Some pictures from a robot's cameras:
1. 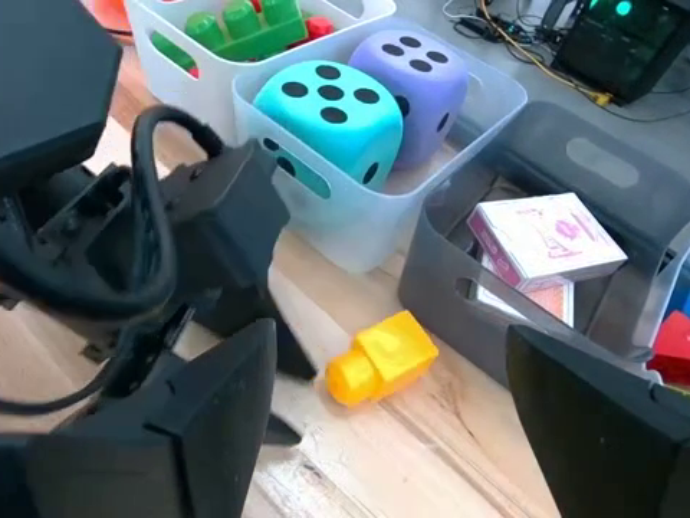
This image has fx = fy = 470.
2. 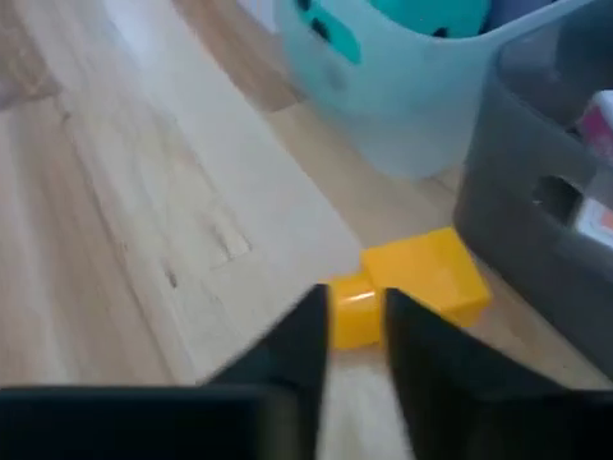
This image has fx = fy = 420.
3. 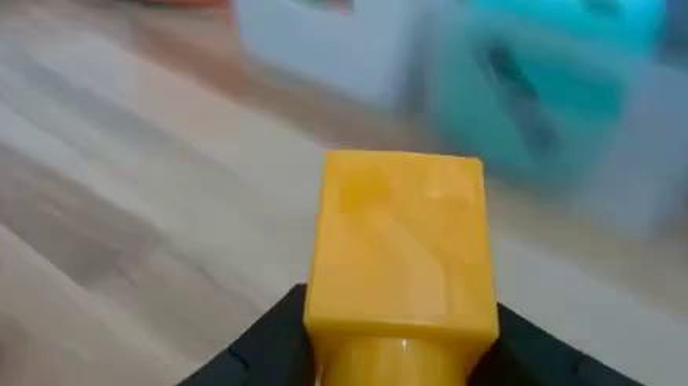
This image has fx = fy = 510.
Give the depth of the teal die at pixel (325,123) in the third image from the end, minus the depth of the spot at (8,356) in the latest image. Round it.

0.12 m

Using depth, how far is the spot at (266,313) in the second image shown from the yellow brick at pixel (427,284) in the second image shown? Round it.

~0.07 m

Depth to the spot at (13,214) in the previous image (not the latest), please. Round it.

~0.21 m

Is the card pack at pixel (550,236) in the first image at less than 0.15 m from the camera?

no

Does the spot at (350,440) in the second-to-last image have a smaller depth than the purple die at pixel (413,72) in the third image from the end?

yes

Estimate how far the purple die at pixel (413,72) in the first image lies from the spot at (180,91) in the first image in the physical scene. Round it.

~0.18 m

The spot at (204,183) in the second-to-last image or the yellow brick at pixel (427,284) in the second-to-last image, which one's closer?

the yellow brick at pixel (427,284) in the second-to-last image

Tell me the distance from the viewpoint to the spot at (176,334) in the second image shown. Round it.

~0.17 m

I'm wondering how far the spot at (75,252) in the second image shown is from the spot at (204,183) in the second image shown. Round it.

~0.07 m

